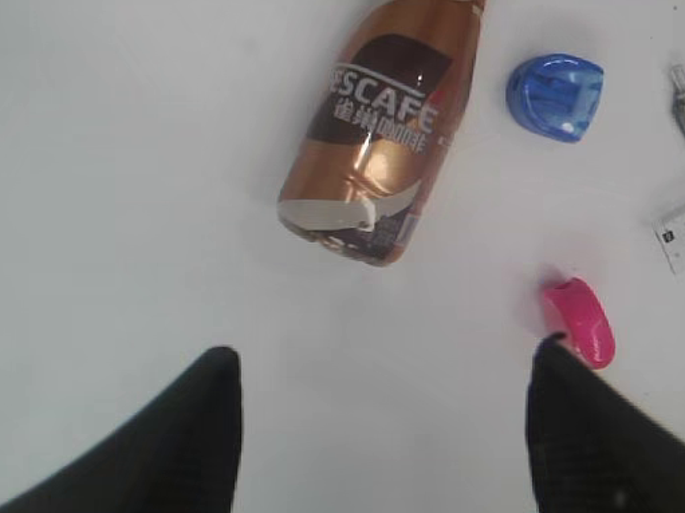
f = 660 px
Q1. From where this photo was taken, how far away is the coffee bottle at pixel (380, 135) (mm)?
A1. Maybe 245 millimeters.

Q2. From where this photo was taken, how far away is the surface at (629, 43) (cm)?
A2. 30 centimeters from the camera.

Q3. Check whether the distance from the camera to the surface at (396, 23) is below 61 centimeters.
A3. yes

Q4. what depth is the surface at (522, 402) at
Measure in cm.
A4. It's about 34 centimeters away.

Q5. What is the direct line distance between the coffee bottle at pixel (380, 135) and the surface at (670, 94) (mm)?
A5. Roughly 160 millimeters.

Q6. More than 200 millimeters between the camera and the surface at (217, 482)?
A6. no

